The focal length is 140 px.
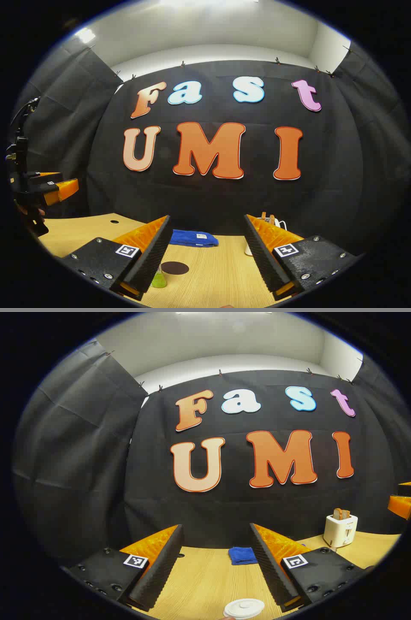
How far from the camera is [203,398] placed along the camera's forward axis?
0.812 metres

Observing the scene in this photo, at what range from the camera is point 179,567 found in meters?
0.436

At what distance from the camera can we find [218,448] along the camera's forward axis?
0.732m

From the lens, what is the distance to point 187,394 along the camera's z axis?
849 mm

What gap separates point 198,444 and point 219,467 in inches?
7.71

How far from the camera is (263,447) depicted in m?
0.657

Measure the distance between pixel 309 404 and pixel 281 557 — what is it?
38.77 inches

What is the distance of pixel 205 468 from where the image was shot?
74.1cm

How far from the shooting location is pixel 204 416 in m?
0.787

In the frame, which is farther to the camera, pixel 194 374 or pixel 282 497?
pixel 194 374

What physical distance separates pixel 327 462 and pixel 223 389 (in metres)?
0.825

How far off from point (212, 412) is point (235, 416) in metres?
0.140

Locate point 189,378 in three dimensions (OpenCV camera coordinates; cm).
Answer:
(-16.0, -86.3, 95.1)

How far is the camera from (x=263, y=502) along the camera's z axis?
2.041 feet

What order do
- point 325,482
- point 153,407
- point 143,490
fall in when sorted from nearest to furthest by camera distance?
1. point 325,482
2. point 143,490
3. point 153,407

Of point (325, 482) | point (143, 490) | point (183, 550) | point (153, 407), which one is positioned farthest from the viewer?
point (153, 407)

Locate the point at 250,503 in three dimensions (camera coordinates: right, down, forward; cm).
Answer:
(22.7, 21.6, 64.2)

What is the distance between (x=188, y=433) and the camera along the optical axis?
2.607 ft

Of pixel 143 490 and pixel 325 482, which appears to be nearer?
pixel 325 482

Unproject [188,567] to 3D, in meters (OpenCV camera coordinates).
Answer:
(-0.086, 0.499, 0.440)

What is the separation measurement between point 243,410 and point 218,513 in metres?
0.678

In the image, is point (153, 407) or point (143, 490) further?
point (153, 407)

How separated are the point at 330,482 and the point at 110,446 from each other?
1249 millimetres
